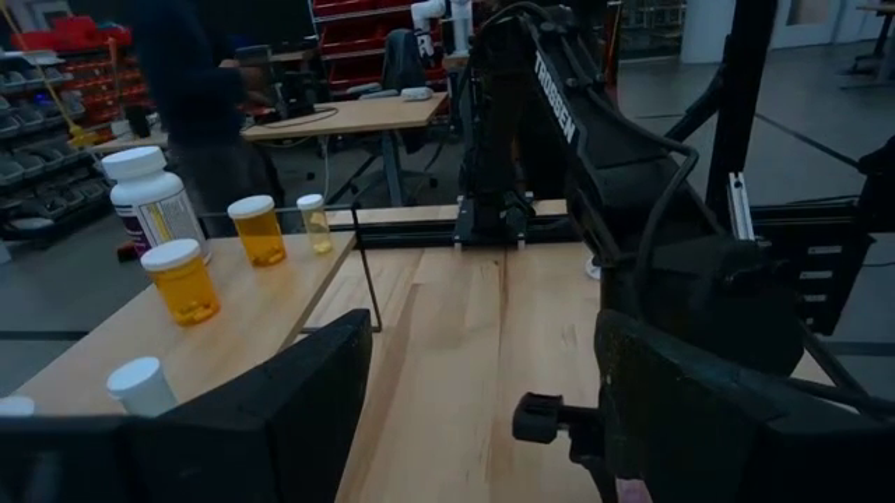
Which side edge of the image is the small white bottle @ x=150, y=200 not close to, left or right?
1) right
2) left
1) right
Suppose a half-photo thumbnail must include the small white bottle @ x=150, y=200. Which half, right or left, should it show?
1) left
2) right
1) left
